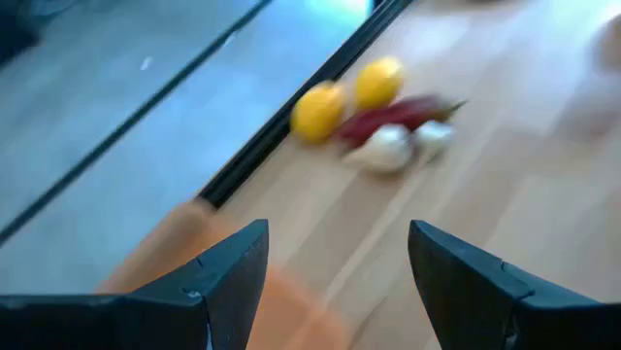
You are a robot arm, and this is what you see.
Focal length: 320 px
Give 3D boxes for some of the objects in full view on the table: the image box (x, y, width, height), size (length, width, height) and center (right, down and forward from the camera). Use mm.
- white garlic bulb: [343, 124, 69, 48], [65, 43, 38], [72, -21, 329] mm
- white garlic bulb: [413, 121, 41, 42], [53, 29, 30], [138, -41, 334] mm
- yellow lemon: [291, 82, 54, 61], [69, 45, 44], [13, -63, 358] mm
- yellow lemon: [355, 56, 49, 54], [68, 41, 43], [80, -97, 365] mm

